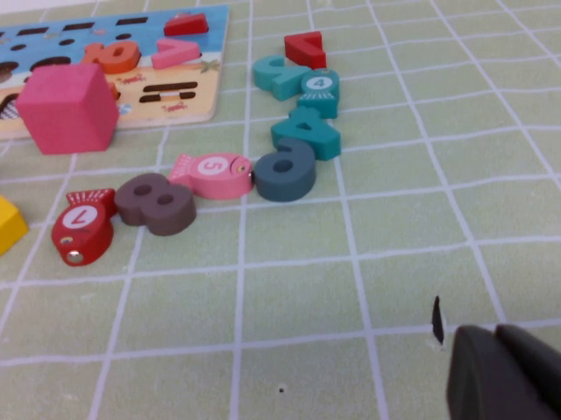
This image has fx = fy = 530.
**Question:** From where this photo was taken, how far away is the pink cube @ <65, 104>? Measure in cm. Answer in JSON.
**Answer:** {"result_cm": 20.7}

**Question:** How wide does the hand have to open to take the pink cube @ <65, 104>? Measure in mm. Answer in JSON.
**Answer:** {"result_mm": 39}

